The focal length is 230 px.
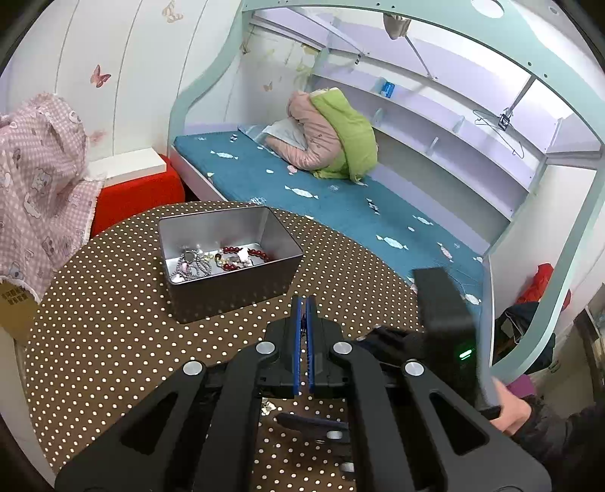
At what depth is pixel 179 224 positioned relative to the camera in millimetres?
233

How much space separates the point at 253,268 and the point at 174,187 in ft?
3.823

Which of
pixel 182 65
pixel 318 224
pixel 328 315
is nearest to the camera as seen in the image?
pixel 328 315

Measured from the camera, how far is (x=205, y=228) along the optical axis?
262 millimetres

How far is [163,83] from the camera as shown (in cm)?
91.5

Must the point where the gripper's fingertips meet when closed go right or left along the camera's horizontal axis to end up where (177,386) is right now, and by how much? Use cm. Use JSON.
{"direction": "left", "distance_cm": 3.8}

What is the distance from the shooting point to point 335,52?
1.475m

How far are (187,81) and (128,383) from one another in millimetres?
1508

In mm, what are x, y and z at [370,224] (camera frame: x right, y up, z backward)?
(335, 97, -1113)

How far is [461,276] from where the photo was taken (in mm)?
1023

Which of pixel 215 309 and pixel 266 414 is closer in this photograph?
pixel 266 414

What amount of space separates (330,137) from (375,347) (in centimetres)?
125.4

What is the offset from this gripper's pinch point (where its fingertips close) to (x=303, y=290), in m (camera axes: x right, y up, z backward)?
(0.001, -0.026, -0.169)

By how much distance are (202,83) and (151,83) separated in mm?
339

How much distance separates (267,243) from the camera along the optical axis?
1.021ft

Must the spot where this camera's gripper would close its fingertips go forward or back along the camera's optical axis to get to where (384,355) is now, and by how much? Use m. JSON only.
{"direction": "forward", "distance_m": 0.044}

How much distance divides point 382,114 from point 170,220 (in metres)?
1.672

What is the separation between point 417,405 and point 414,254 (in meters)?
1.113

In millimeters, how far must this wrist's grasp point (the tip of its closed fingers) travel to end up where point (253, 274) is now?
100

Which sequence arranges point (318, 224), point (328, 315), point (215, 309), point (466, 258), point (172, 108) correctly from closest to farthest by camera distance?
point (215, 309)
point (328, 315)
point (318, 224)
point (172, 108)
point (466, 258)

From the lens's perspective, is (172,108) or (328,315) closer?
(328,315)

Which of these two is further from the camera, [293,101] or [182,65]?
[293,101]

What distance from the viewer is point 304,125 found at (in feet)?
4.235

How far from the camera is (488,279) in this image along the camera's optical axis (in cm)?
100.5

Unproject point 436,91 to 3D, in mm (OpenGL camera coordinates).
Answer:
(935, 1057, -1155)

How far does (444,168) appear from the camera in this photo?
124.0 centimetres

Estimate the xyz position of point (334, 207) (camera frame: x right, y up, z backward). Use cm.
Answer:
(15.9, 18.0, -112.9)
